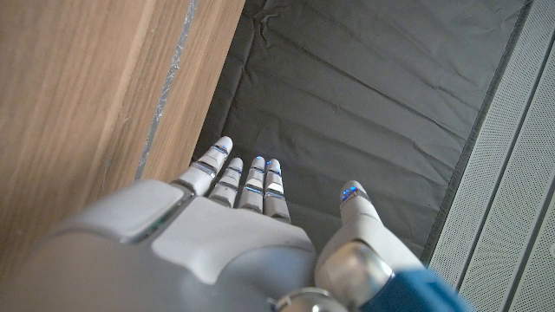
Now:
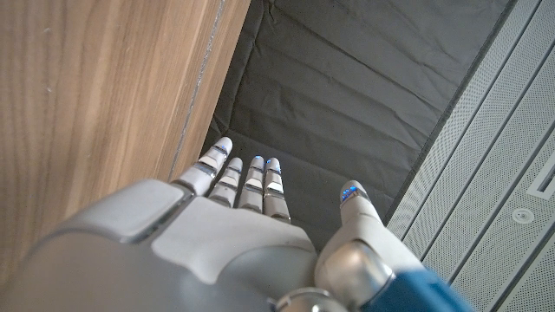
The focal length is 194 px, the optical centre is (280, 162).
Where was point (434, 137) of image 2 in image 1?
[462, 169]
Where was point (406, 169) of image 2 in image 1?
[434, 209]
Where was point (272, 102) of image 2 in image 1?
[268, 138]
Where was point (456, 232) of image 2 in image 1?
[486, 274]
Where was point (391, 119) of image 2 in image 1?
[411, 151]
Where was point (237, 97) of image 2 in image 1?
[223, 134]
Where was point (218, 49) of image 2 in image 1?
[193, 71]
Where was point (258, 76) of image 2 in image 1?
[250, 108]
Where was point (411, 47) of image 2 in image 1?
[424, 70]
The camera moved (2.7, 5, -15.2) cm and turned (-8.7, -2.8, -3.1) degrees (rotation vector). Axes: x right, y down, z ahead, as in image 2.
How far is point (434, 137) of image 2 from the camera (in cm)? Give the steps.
In image 1: (462, 169)
Lens distortion: small
With the camera's turn undone = (462, 169) rotated by (8.7, 2.8, 3.1) degrees = (481, 150)
Parallax in x = 481 - 434 = 47 px
Pixels from centre = 481 - 280 = 201 px
Depth = (focal length * move right - pixels from centre * move ahead) / parallax = (194 * 2.7 - 201 * (-15.2)) / 47 = (523.8 - (-3055.2)) / 47 = 3579 / 47 = 76.1 cm
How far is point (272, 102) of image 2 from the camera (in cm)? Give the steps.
In image 1: (268, 138)
Lens distortion: small
With the camera's turn undone = (268, 138) rotated by (8.7, 2.8, 3.1) degrees = (279, 107)
Parallax in x = 279 - 272 = 7 px, too small to triangulate
Depth ~ 67.5 cm
